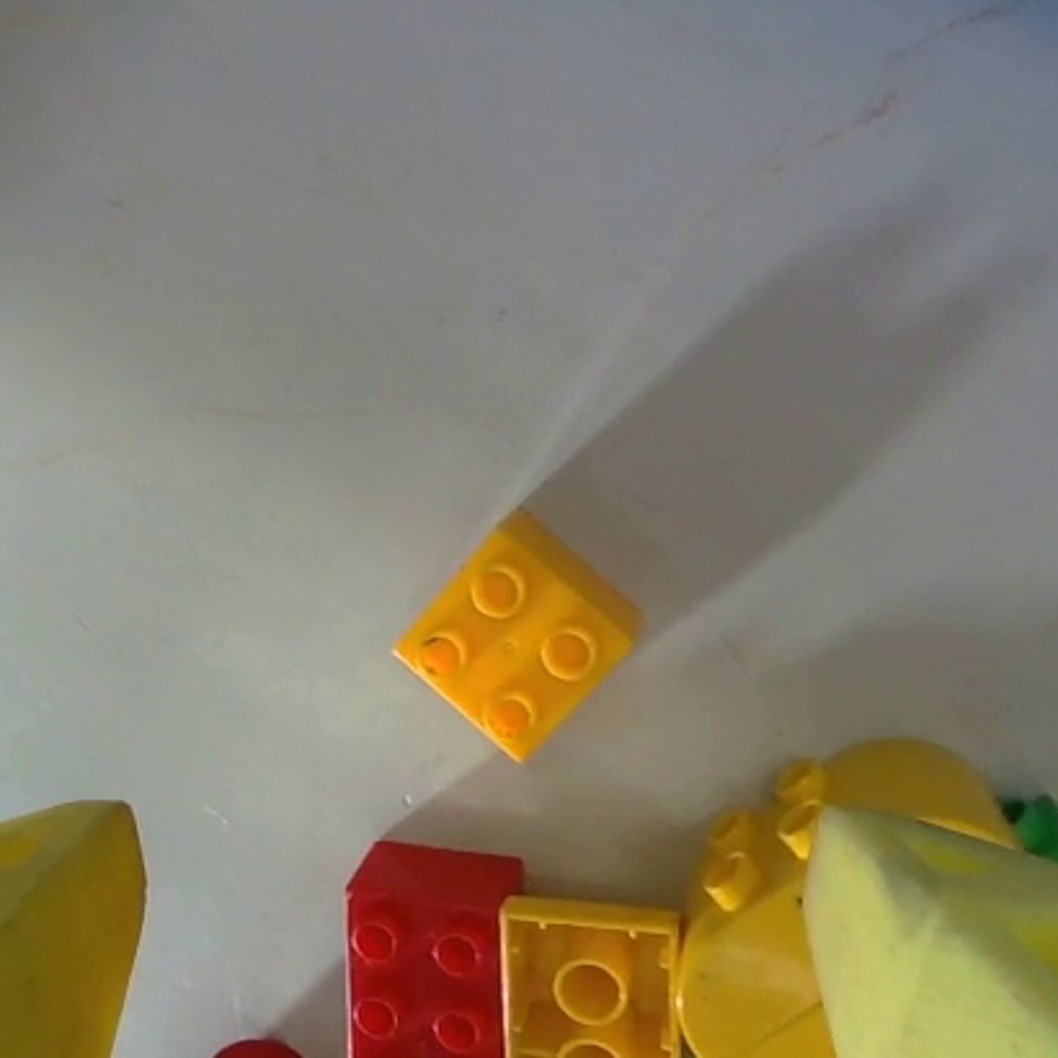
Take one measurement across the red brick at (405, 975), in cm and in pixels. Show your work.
Real size ≈ 3.0 cm
Endpoints: (349, 975), (499, 975)
Apparent size = 499 - 349 = 150 px
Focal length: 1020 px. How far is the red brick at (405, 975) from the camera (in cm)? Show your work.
Depth = focal length · real size / apparent size = 1020 · 3.0 / 150 = 20.4 cm
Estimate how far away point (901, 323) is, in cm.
17.3
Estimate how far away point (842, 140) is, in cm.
17.1
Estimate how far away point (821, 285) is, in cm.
17.5
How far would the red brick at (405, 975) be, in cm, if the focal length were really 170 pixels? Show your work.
Depth = focal length · real size / apparent size = 170 · 3.0 / 150 = 3.4 cm
